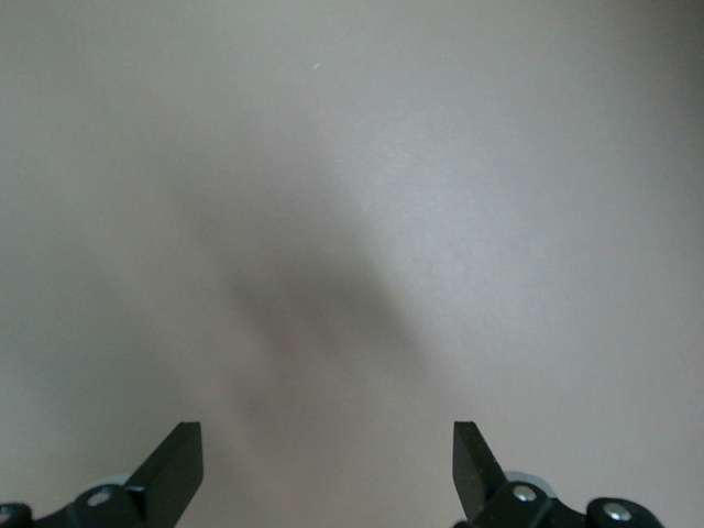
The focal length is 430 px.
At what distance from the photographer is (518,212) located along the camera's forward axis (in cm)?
28.8

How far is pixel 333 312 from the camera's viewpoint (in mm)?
304

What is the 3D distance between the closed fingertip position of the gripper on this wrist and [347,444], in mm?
162

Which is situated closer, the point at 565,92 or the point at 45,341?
the point at 565,92

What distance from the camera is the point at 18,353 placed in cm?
32.5

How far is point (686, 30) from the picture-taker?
27.1cm

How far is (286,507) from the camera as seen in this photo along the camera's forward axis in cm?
32.0

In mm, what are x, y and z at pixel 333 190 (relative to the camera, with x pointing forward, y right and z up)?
(296, -15, 54)

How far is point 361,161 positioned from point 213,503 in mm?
279

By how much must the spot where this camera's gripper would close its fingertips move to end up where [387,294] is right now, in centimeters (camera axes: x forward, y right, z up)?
(13.5, 3.3, 4.4)

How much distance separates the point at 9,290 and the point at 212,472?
0.21m

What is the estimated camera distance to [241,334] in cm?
31.1

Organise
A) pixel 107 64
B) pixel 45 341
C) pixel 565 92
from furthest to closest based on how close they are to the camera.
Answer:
pixel 45 341, pixel 107 64, pixel 565 92

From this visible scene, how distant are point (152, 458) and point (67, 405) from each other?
264 millimetres

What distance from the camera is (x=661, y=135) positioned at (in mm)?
276

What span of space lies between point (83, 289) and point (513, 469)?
0.34 meters

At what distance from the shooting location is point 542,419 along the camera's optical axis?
29.9cm

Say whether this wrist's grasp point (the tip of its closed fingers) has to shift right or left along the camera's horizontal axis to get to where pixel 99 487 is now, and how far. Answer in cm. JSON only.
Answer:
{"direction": "left", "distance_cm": 5.4}

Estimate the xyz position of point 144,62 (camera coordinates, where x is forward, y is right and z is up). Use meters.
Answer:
(0.298, -0.149, 0.146)

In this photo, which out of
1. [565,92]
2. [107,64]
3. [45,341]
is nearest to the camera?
[565,92]

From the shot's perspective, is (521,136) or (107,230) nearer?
(521,136)

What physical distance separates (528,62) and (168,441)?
11.65 inches

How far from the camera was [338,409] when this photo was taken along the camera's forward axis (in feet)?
1.02

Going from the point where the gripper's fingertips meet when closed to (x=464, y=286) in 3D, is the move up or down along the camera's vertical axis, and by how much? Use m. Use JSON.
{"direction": "up", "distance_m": 0.050}

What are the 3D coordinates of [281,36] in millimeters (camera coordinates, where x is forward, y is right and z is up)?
(290, -51, 159)

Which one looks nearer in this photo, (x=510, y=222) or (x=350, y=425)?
(x=510, y=222)

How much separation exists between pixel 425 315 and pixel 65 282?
26.8cm
